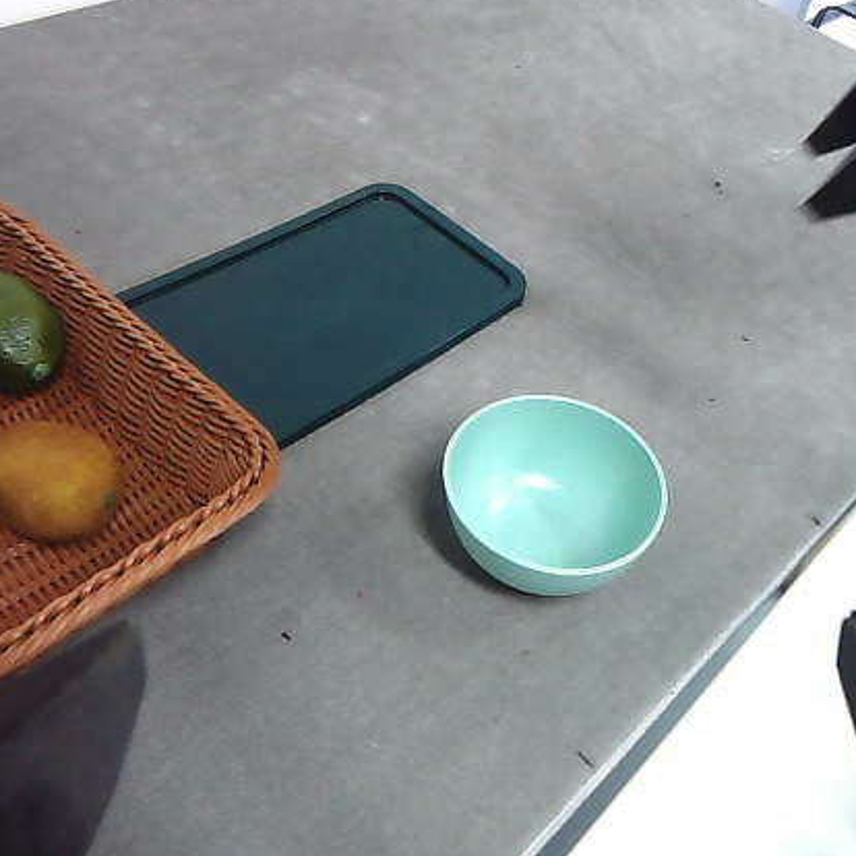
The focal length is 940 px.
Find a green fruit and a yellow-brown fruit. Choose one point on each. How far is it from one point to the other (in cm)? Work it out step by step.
Green fruit: pixel (1, 325), depth ~ 50.0 cm
Yellow-brown fruit: pixel (48, 480), depth ~ 44.5 cm
Difference in the image plane ~ 9.4 cm
Depth difference = 50.0 - 44.5 = 5.5 cm
Distance = sqrt(difference in the image plane**2 + depth difference**2) = sqrt(9.4**2 + 5.5**2) = 10.9 cm
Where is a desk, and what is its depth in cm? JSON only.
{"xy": [687, 292], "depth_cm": 70.5}
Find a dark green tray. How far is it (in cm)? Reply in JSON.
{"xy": [325, 300], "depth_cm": 63.7}
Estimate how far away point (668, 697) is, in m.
0.480
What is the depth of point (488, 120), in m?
0.829
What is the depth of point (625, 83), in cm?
91.2
